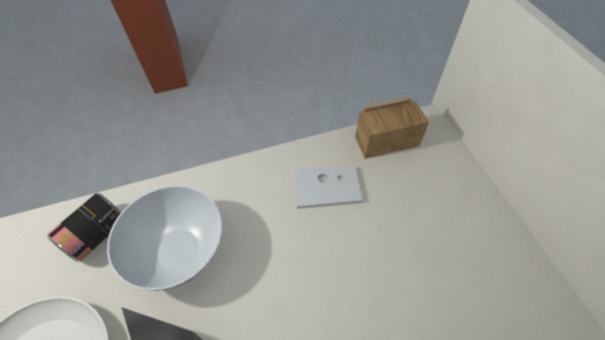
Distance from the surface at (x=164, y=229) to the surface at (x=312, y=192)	11.7 in
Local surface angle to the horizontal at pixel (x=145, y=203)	73°
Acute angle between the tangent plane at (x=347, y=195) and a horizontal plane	0°
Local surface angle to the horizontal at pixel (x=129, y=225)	66°
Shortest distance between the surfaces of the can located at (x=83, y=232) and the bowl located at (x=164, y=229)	1.0 in
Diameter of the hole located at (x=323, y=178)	0.9 in
